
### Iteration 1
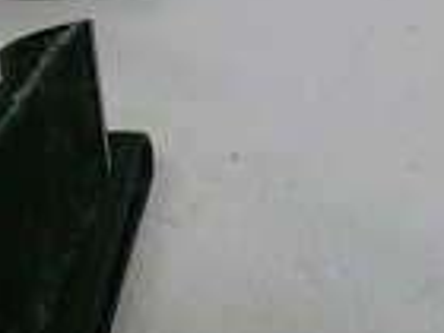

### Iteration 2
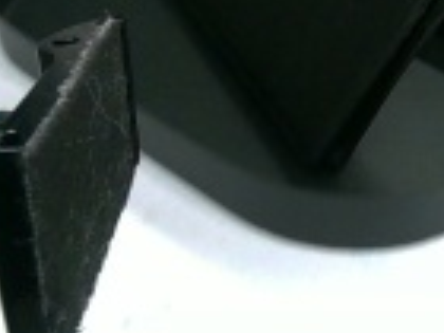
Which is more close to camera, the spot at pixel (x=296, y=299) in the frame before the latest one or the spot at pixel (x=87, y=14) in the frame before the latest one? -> The spot at pixel (x=296, y=299) in the frame before the latest one.
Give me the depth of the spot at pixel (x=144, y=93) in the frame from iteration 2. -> Approx. 32.7 cm.
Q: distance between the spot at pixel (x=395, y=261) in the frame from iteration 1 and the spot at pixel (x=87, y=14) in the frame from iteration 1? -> Approx. 16.0 cm.
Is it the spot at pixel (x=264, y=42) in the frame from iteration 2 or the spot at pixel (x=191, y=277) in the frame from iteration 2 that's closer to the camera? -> The spot at pixel (x=191, y=277) in the frame from iteration 2.
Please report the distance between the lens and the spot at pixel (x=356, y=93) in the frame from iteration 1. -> Approx. 23.2 cm.
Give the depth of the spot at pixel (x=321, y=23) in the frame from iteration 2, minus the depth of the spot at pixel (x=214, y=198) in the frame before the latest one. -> 6.2 cm.
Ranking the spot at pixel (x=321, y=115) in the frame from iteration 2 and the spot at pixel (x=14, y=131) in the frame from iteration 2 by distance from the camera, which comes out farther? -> The spot at pixel (x=321, y=115) in the frame from iteration 2.
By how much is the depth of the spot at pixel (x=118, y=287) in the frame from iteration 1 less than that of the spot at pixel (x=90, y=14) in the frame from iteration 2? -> 19.0 cm.
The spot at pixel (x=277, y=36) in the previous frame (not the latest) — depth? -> Approx. 25.6 cm.
